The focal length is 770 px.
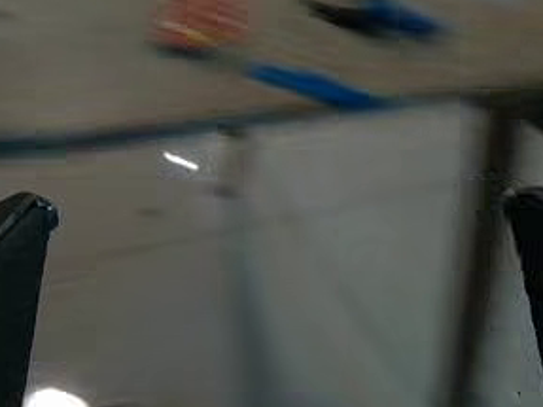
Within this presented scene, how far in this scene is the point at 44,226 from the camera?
10.4cm

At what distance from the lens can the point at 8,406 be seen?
0.295ft

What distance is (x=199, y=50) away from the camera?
0.402 meters

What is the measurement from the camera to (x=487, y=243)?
746 millimetres

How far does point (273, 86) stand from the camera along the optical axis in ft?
1.284

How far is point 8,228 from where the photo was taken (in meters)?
0.093

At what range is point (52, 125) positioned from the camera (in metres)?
0.326
